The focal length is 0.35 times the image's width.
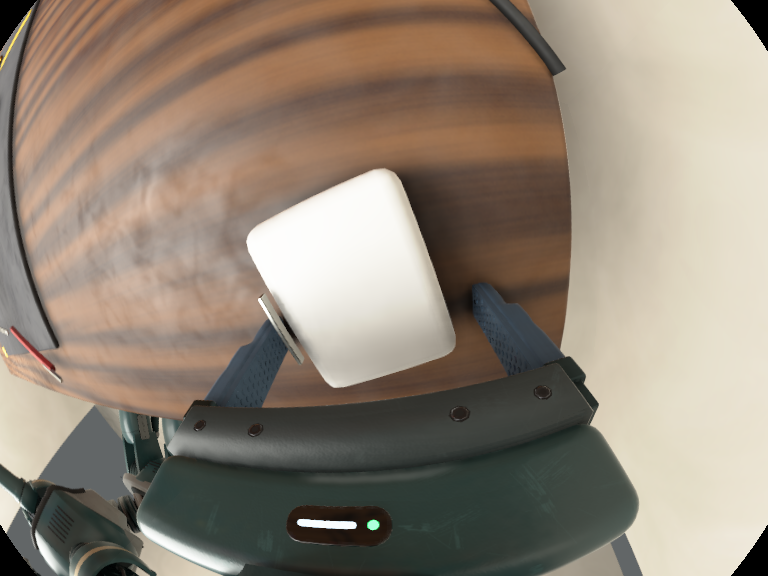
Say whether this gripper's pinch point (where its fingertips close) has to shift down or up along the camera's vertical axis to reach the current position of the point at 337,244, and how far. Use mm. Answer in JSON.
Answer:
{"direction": "up", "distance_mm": 32}

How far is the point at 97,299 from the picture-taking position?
0.488 feet

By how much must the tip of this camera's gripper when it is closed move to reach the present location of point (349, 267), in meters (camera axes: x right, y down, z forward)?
(-0.009, -0.024, -0.048)

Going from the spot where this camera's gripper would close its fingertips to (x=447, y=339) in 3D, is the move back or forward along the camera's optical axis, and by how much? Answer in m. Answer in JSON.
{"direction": "back", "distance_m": 0.034}

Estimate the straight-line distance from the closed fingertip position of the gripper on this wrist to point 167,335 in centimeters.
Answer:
16.3

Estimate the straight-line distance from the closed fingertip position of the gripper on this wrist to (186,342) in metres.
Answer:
0.144

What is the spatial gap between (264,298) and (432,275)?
7.0cm

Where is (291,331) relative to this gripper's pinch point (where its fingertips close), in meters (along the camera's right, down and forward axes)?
(-0.051, 0.010, 0.004)

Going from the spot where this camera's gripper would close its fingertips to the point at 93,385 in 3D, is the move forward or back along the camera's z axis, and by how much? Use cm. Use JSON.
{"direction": "forward", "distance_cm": 4.7}

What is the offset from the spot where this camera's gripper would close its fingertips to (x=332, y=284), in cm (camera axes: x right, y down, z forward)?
(-1.6, -1.7, -4.5)

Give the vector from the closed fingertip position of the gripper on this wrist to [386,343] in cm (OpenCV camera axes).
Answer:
(0.5, 0.8, -3.4)

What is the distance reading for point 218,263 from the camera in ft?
0.456

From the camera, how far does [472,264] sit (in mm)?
140

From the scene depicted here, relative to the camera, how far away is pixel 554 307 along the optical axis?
151 millimetres

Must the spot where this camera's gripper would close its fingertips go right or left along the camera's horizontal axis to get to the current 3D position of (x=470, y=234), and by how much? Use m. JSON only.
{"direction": "right", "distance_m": 0.049}

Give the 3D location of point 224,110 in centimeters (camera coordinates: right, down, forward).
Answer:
(-8.5, -9.5, 10.6)

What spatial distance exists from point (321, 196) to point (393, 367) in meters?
0.081

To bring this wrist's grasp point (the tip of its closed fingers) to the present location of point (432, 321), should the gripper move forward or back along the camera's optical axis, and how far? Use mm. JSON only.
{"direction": "back", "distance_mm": 38}

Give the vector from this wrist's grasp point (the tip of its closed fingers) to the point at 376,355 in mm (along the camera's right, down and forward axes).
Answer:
(1, 14, -32)

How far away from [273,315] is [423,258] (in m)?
0.067
